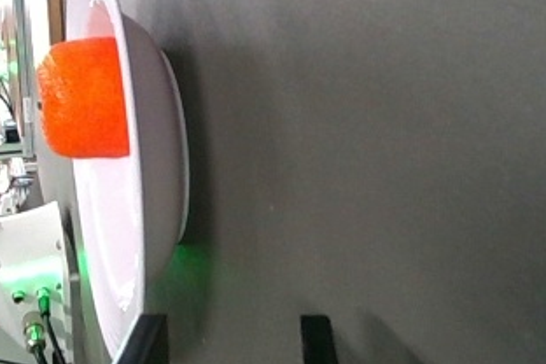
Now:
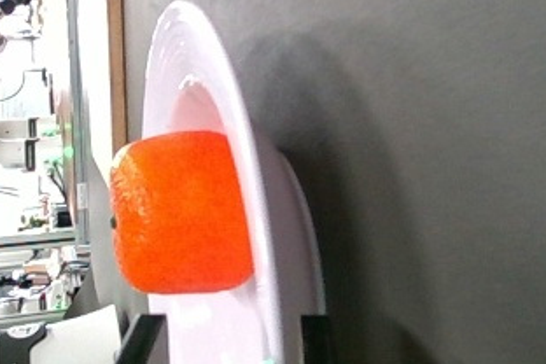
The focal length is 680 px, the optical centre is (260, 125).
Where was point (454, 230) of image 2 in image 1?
[248, 93]
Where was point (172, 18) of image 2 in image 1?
out of view
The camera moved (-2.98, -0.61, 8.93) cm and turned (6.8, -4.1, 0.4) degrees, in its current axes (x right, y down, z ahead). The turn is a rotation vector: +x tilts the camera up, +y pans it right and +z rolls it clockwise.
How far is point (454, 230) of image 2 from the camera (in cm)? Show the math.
Match in image 1: (248, 93)
Lens distortion: small
Without the rotation = (248, 93) rotated by (-6.8, 4.1, -0.4) degrees = (297, 174)
Disparity in x = 297 - 454 = -157 px
Pixels from centre = 297 - 260 = 37 px
Depth = (focal length × move right - pixels from centre × move ahead) / disparity = (680 × (-2.98) - 37 × 8.93) / (-157) = (-2026.4 - 330.41) / (-157) = -2356.81 / (-157) = 15.0 cm
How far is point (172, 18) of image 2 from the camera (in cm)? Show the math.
Match in image 1: out of view, so can't triangulate
Depth by eye ≈ 25.8 cm
